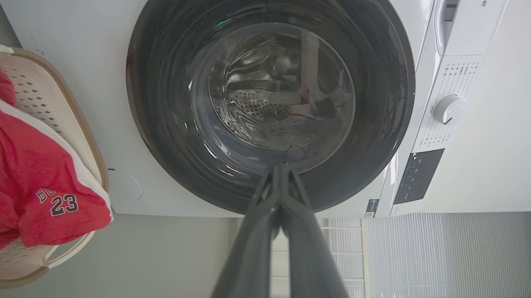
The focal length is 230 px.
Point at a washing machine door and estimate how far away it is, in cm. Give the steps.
Position in the image: (169, 85)
Edge pixels: (129, 103), (412, 103)
Apparent span = 412 - 129 = 283 px
Physical span ≈ 48.3 cm
Distance = focal length · physical span / apparent span = 230 · 48.3 / 283 = 39.3 cm
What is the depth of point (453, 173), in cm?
55.1
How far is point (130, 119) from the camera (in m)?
0.457
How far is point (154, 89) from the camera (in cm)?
38.4
